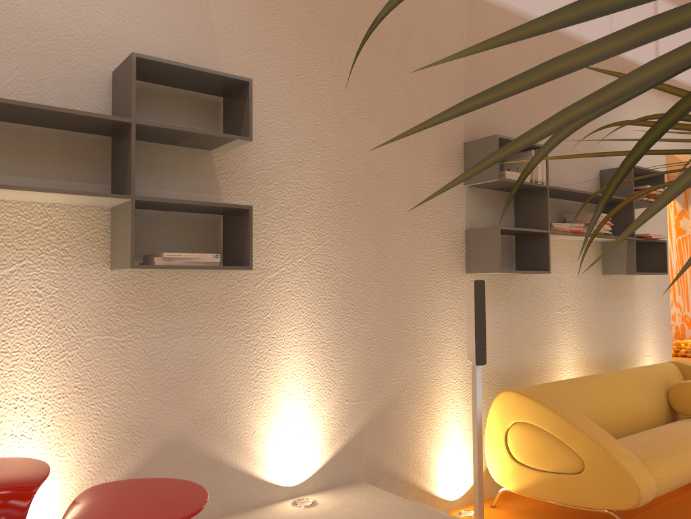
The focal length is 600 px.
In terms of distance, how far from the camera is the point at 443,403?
3419mm

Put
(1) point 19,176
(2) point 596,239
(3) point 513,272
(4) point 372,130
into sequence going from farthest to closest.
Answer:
(2) point 596,239, (3) point 513,272, (4) point 372,130, (1) point 19,176

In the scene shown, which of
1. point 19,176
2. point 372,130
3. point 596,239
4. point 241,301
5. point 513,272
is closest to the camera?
point 19,176

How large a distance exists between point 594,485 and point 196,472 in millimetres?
1880

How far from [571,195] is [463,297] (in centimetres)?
115

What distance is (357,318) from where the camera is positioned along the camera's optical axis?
3074mm

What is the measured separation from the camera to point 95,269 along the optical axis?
2312 millimetres

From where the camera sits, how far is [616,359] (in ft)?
14.9

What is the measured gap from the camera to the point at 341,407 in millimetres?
2991

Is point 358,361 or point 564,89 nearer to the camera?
point 358,361

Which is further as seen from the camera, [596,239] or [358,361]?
[596,239]

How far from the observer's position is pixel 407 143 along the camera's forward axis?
333 cm

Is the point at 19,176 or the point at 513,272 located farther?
the point at 513,272

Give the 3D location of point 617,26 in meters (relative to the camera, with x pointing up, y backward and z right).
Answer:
(1.86, -4.77, 2.17)

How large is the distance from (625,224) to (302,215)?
267 cm

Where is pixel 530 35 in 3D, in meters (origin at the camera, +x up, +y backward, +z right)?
(0.24, -0.64, 0.20)

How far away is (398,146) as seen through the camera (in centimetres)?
329

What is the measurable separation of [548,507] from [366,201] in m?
2.07

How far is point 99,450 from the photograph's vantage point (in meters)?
2.29

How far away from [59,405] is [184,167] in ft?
3.46

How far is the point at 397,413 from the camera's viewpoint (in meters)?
3.21

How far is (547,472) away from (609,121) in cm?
282

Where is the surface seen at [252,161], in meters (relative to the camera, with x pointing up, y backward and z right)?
(0.45, -2.74, -0.43)
